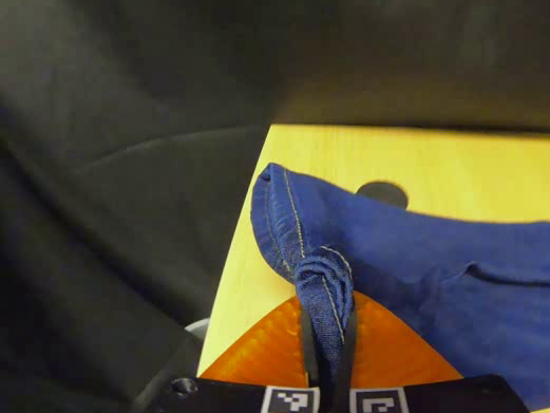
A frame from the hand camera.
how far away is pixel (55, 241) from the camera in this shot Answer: ~44.9cm
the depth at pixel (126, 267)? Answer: ~55.4cm
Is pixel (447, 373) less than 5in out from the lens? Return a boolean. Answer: true
